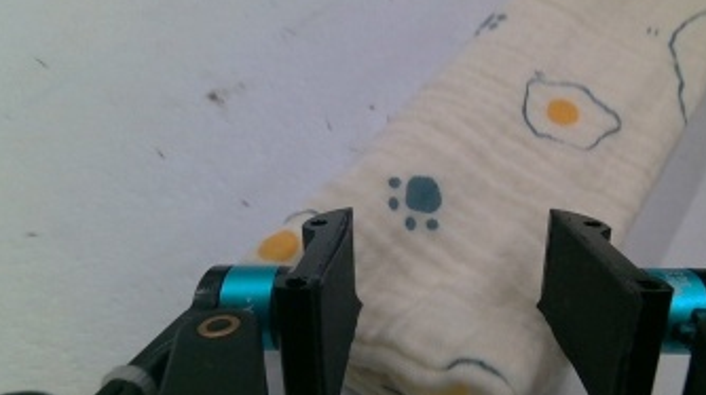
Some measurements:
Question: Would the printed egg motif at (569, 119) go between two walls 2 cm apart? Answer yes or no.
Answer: no

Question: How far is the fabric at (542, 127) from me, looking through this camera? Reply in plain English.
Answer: Looking through the camera, the fabric at (542, 127) is about 13.9 cm away.

